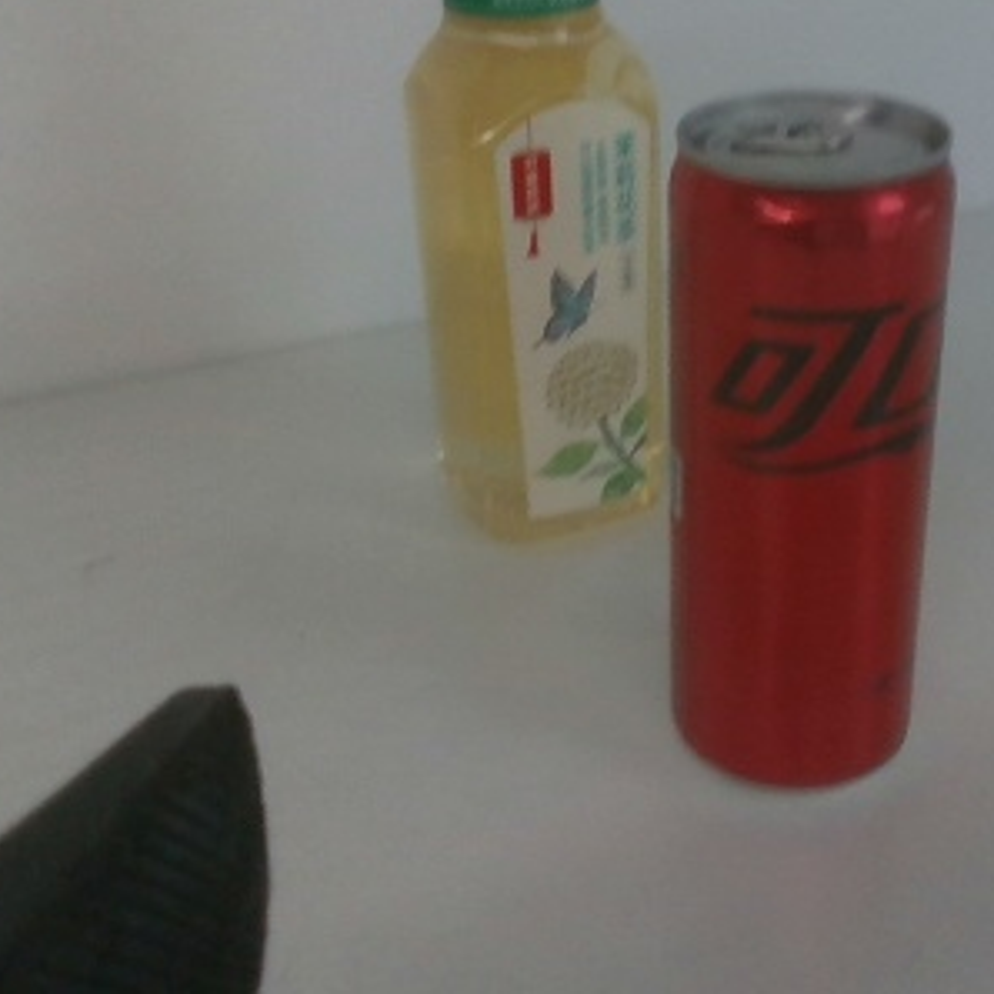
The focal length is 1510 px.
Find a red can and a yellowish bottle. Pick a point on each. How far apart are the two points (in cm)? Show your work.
Red can: pixel (812, 171), depth: about 27.3 cm
Yellowish bottle: pixel (528, 88), depth: about 37.2 cm
Difference in the image plane: about 6.8 cm
Depth difference = 37.2 - 27.3 = 9.9 cm
Distance = sqrt(difference in the image plane^2 + depth difference^2) = sqrt(6.8^2 + 9.9^2) = 12.0 cm
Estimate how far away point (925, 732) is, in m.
0.360
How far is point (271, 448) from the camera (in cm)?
49.0
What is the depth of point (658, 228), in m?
0.410
